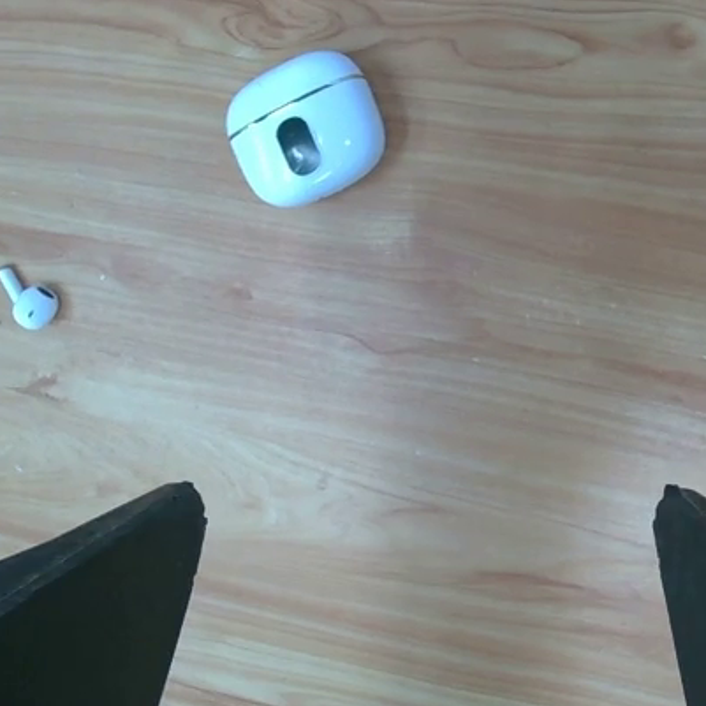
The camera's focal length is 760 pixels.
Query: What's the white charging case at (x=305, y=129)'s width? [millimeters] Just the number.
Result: 52
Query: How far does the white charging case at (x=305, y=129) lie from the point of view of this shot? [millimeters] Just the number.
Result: 255
